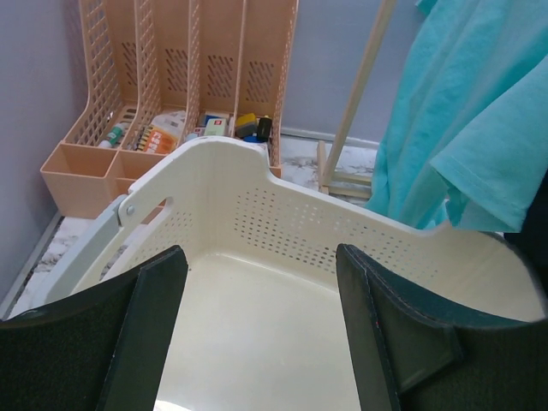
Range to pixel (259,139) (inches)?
The z-distance from the camera to pixel (259,139) is 26.1 inches.
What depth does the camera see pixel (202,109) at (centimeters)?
Relative to the camera, pixel (202,109) sits at a depth of 71.9 centimeters.
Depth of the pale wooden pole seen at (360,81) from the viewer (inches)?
The distance between the lens and the pale wooden pole seen at (360,81) is 18.1 inches.
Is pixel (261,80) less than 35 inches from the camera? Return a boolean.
True
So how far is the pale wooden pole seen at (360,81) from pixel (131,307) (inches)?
As the crow flies, the pale wooden pole seen at (360,81) to pixel (131,307) is 17.6 inches.
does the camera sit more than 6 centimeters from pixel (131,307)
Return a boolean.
True
